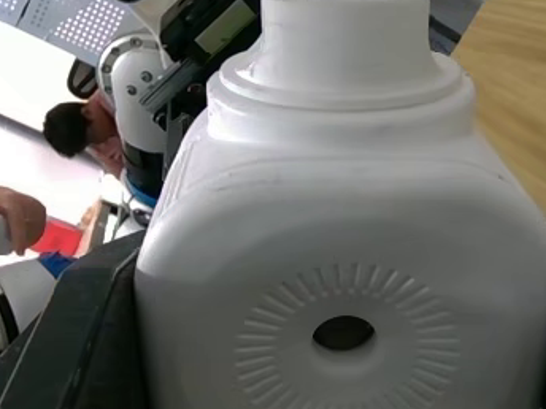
Judging by eye, the spot at (470, 241) is 0.07m from the camera.
Judging by eye, the spot at (392, 67) is 0.08m from the camera.
The 3D distance between the spot at (318, 365) and the spot at (392, 67) comes to 0.04m.
A string stretched from the spot at (248, 170) to the spot at (470, 241) would measure 0.03m.
Looking through the camera, the spot at (265, 145) is about 0.08m away.
The z-distance from the camera to the spot at (389, 165) is 0.07m.
